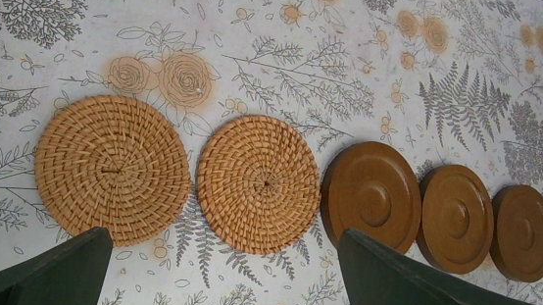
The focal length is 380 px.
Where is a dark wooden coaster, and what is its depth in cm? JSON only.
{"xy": [517, 251], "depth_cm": 41.3}
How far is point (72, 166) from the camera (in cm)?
23.4
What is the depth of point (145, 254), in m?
0.256
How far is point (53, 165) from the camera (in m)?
0.230
